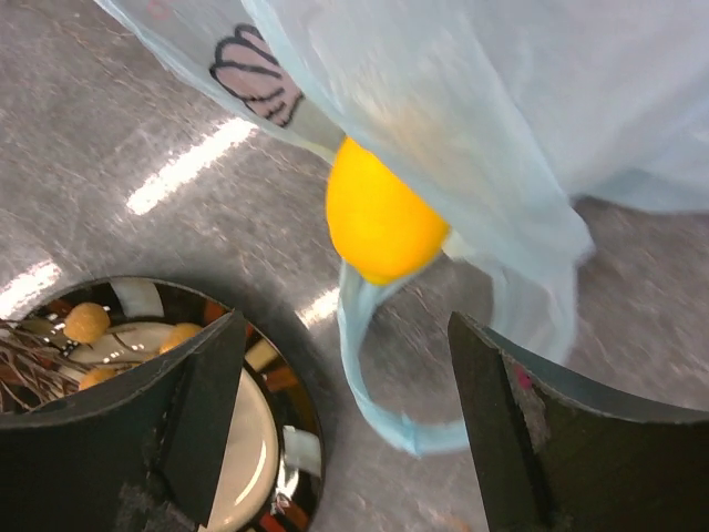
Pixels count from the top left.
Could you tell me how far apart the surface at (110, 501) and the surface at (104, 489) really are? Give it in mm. 4 mm.
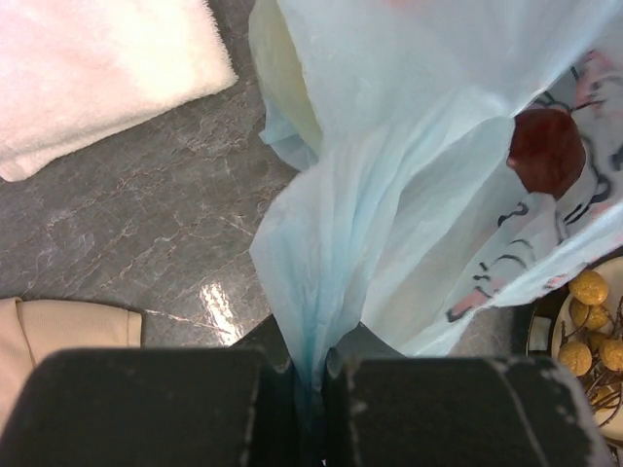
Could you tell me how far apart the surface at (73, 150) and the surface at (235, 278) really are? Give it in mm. 153 mm.
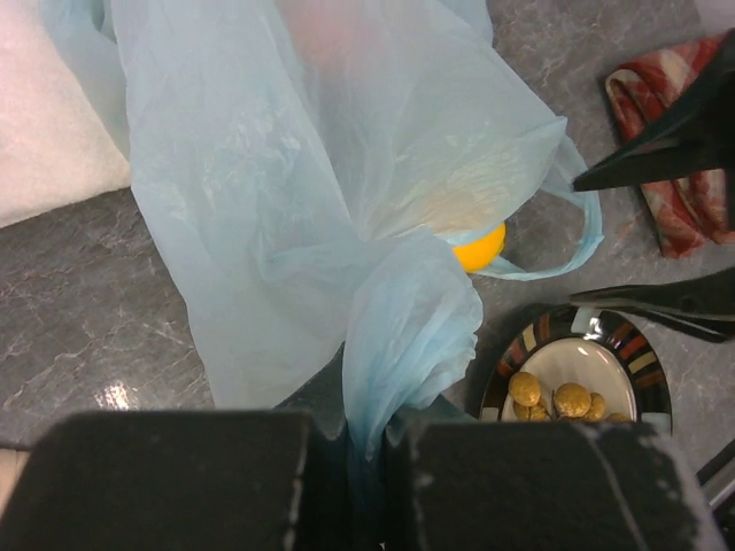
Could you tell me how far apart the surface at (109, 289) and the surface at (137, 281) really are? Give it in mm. 17 mm.
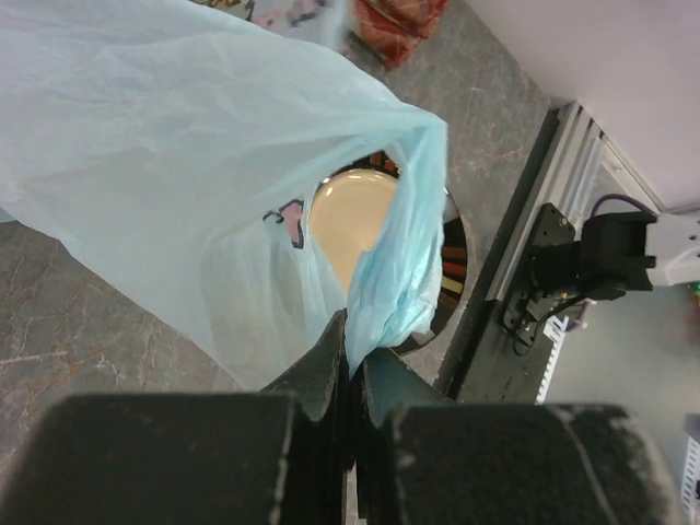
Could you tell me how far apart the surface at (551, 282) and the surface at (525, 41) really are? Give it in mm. 370 mm.
